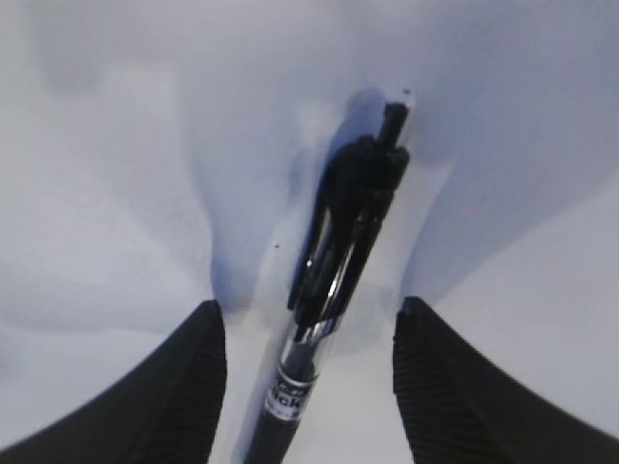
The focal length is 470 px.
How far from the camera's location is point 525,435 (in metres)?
0.064

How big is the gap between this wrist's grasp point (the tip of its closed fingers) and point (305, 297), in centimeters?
0.7

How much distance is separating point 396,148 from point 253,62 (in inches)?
1.32

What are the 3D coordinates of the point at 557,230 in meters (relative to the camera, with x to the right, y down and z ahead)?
(0.059, 0.004, 0.115)

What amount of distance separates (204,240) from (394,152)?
51mm

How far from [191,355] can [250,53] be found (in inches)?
2.32

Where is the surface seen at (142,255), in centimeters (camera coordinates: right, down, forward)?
(-4.2, 1.1, 11.8)

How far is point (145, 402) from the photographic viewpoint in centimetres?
7.5

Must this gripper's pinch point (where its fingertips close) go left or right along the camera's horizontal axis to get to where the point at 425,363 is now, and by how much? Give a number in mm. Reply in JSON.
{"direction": "right", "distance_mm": 23}

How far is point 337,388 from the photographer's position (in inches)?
5.68

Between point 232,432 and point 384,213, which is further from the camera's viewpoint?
point 232,432

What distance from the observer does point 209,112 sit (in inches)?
3.91

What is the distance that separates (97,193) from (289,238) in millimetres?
45

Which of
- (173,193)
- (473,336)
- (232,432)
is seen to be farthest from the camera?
(232,432)

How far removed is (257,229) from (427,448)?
0.059 metres

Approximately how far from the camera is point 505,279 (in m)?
0.123

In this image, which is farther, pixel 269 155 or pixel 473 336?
pixel 473 336

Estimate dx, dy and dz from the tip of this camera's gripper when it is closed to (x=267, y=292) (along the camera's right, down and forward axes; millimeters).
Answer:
(-10, -5, 3)

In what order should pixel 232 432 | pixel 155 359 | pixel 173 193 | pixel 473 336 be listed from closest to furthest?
pixel 155 359, pixel 173 193, pixel 473 336, pixel 232 432

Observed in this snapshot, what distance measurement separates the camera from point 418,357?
0.098 m

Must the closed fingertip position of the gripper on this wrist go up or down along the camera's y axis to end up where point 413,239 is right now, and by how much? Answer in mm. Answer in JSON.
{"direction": "up", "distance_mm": 19}

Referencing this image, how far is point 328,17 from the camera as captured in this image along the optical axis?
9.0cm

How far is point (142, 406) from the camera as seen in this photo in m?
0.074

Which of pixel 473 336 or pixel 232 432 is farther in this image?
pixel 232 432

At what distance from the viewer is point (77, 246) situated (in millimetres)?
117

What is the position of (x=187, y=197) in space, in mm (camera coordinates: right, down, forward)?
(-29, -4, 110)

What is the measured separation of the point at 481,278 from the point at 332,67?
0.067 meters
